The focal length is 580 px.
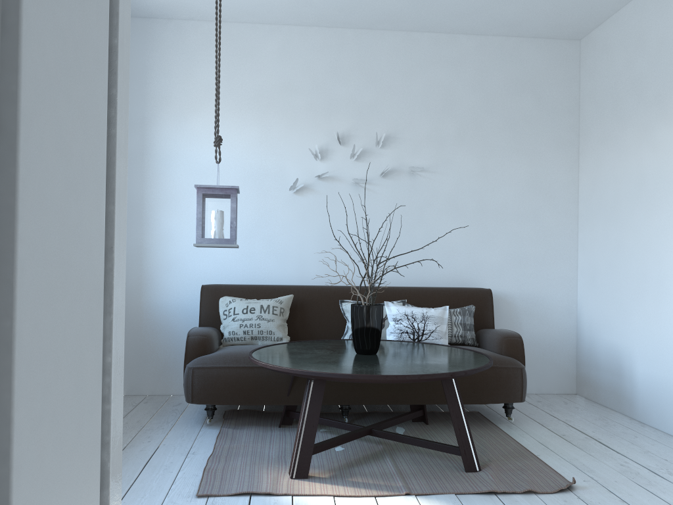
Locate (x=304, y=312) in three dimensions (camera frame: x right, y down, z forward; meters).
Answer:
(-0.23, 0.35, 4.16)

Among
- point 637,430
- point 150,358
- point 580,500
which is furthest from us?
point 150,358

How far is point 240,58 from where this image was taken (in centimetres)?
441

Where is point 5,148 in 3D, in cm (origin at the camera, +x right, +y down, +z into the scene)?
(-25, -9, 43)

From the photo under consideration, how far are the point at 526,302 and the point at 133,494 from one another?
10.7 feet

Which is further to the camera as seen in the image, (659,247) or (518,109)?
(518,109)

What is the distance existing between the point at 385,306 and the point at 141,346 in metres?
1.84

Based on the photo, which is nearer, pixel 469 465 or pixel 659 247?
pixel 469 465

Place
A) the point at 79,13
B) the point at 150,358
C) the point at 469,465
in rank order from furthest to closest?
the point at 150,358
the point at 469,465
the point at 79,13

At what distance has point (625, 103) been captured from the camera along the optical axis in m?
4.01

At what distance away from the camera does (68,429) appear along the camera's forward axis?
55cm

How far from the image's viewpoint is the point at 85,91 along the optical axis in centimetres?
57

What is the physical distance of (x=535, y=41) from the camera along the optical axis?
4.61m

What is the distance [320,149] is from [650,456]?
9.64 feet

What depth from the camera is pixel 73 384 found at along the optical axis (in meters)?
0.56

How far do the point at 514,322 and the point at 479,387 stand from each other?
1.20 meters

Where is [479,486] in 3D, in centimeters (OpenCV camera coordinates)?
(63, 99, 259)

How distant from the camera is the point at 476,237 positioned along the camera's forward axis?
4556 millimetres

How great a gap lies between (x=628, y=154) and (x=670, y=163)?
1.50ft

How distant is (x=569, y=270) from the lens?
4.62 meters

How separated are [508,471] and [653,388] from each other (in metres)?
1.47

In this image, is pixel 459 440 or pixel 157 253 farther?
pixel 157 253

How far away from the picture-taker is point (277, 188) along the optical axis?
4.43m
